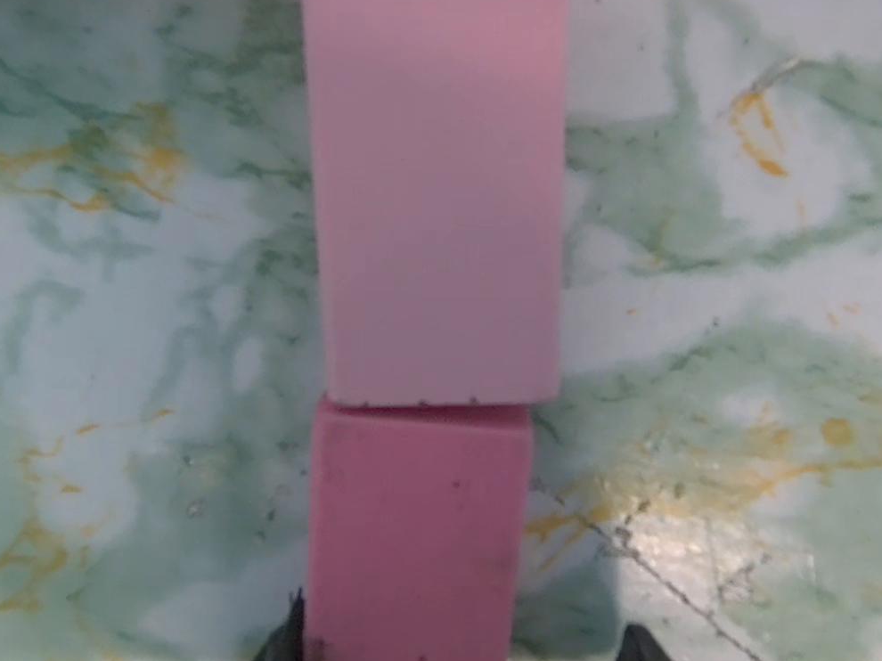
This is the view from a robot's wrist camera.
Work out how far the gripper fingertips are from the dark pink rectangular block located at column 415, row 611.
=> ~2 cm
